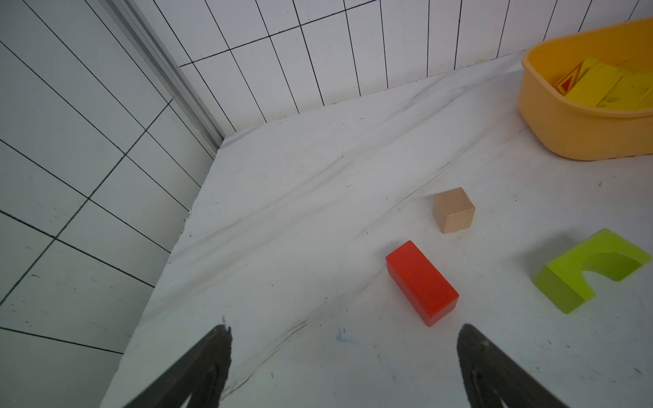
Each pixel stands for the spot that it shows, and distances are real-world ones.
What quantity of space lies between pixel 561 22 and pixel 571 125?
12.49 inches

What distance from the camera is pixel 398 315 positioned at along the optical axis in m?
0.20

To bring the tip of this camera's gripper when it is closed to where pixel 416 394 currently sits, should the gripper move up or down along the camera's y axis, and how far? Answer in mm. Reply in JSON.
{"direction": "down", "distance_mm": 81}

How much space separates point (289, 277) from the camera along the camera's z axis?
0.25 metres

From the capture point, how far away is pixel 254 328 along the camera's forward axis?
0.23m

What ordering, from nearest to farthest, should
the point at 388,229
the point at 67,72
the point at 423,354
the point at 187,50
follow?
the point at 423,354, the point at 388,229, the point at 67,72, the point at 187,50

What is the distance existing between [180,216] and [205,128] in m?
0.19

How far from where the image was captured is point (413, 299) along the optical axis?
193 millimetres

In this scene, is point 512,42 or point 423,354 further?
point 512,42

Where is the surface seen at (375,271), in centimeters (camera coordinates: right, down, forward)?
(3.9, 6.3, 23.2)

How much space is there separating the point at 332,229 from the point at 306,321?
0.10 meters

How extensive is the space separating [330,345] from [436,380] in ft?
0.28

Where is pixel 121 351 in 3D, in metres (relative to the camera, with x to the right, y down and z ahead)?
(-0.265, 0.168, 0.280)

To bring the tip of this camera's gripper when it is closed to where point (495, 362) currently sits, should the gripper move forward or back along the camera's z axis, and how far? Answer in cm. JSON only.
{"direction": "back", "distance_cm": 2.4}

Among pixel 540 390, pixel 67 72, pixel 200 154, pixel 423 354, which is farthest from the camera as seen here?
pixel 200 154

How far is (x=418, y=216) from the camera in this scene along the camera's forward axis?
0.26 meters

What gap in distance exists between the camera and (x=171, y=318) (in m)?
0.26

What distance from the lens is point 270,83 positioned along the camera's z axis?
1.472ft

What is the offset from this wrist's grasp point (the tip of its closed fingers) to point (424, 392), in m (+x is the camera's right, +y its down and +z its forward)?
(0.064, 0.079, 0.073)

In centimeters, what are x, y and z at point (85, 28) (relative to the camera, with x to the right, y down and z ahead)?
(-34.4, -22.6, 31.3)

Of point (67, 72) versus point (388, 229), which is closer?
point (388, 229)

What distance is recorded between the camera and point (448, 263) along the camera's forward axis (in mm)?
220

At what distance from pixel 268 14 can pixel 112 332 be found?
1.568ft

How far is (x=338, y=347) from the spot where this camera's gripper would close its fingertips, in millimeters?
123

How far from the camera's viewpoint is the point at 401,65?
1.424 feet

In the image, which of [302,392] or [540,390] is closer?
[540,390]

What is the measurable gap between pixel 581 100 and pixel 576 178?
89mm
